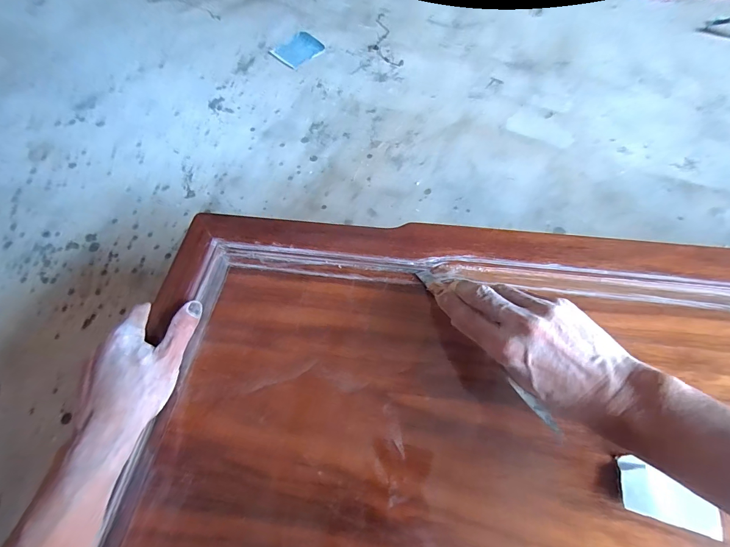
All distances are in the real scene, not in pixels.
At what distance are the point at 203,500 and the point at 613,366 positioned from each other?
331 millimetres

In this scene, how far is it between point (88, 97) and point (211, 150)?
39.9 centimetres

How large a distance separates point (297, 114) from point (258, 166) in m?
0.186

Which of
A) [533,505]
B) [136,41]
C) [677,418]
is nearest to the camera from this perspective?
[677,418]

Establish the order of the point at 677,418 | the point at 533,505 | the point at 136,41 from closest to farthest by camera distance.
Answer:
the point at 677,418, the point at 533,505, the point at 136,41

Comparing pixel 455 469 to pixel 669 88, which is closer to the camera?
pixel 455 469

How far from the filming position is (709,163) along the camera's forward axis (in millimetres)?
717

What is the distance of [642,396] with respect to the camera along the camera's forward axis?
227 millimetres

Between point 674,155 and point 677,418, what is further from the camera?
point 674,155

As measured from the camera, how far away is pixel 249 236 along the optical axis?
1.316ft

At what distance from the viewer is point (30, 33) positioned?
3.218 feet

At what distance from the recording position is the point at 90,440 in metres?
0.256

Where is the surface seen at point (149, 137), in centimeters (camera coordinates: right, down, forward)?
(-50.6, -31.9, 80.3)

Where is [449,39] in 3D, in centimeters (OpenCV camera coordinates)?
(23.3, -64.5, 94.4)

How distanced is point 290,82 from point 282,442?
88.6 centimetres

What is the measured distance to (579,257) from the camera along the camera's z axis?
0.361m

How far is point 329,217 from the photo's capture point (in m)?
0.713

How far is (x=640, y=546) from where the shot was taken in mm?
254

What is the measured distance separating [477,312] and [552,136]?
0.682 m

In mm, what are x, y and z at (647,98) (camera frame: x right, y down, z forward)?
(661, -410, 803)

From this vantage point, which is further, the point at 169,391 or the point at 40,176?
the point at 40,176

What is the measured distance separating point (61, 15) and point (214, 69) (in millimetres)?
543

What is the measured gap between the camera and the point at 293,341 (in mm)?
341
